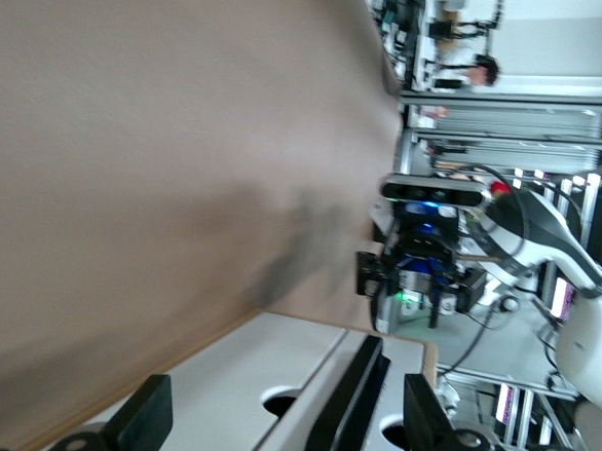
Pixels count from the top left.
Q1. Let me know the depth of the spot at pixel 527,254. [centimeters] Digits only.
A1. 60

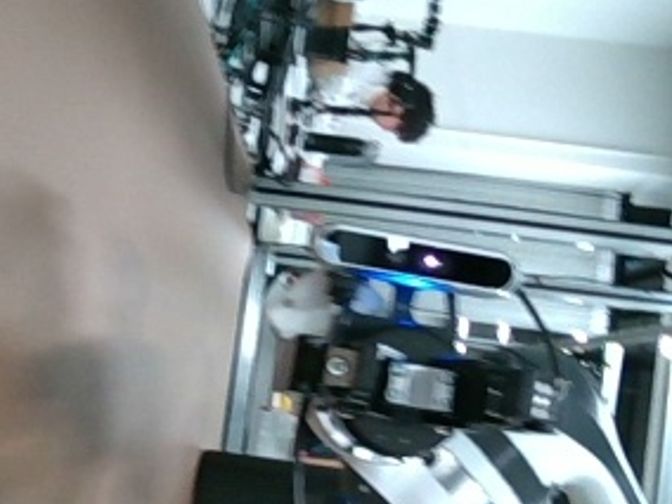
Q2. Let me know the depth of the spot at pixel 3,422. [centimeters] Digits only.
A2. 39

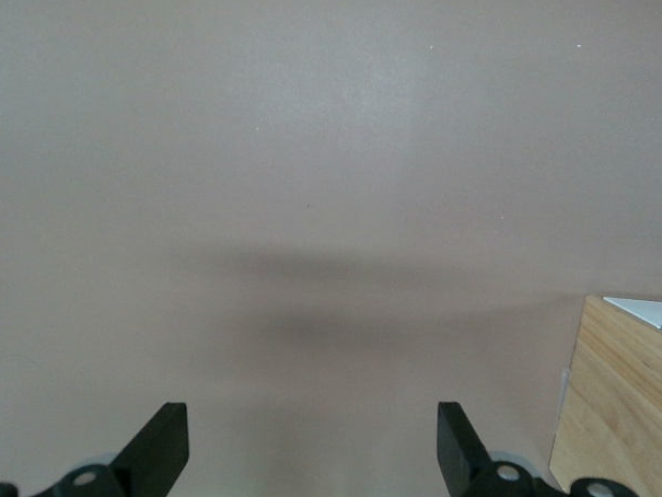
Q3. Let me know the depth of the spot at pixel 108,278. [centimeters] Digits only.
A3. 54

